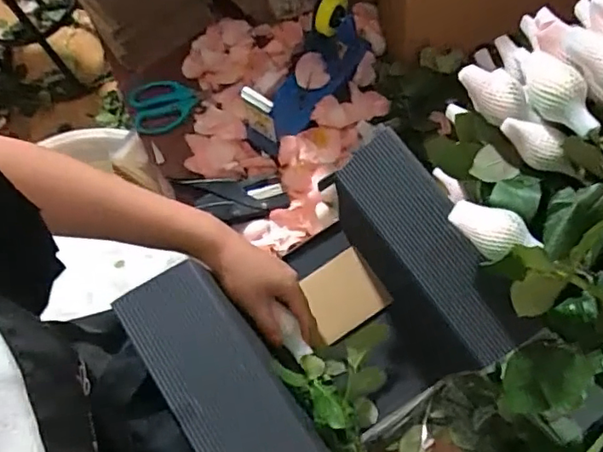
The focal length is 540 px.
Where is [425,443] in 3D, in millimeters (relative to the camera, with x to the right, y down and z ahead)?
(135, 237, 581)

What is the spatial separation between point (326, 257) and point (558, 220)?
12.94 inches

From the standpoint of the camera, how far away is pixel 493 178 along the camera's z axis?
0.460m

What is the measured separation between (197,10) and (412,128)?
328 millimetres

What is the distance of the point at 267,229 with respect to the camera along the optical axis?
66.5 centimetres

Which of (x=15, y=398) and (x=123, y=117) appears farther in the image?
(x=123, y=117)

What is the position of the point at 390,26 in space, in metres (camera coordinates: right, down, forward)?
(0.112, -0.249, 0.685)

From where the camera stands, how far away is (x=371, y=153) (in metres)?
0.482

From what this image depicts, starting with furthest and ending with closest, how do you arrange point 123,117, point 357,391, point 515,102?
point 123,117 > point 357,391 > point 515,102

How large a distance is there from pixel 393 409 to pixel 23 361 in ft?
1.410

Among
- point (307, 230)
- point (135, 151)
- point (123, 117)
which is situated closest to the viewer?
point (307, 230)

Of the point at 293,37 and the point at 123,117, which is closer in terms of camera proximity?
the point at 293,37

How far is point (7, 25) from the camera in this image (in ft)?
5.964

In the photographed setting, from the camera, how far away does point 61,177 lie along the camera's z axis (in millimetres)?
468

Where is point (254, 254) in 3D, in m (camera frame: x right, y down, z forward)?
(-0.046, 0.028, 0.541)

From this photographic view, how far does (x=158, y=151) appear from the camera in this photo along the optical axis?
0.728 meters

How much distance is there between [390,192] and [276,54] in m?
0.344

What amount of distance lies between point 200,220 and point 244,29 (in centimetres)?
34.1

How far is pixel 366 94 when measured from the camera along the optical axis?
2.330ft

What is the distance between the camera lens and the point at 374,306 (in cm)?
61.4

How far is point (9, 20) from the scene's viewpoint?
5.925ft

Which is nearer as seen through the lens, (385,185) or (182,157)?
(385,185)

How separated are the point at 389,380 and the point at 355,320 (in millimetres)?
76
